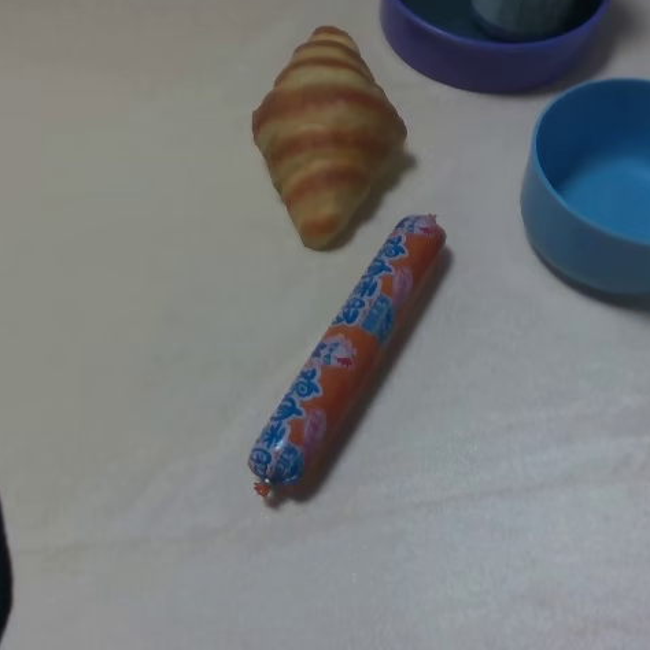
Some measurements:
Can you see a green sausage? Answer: No.
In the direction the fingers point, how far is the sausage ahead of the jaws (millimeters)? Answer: About 245 mm.
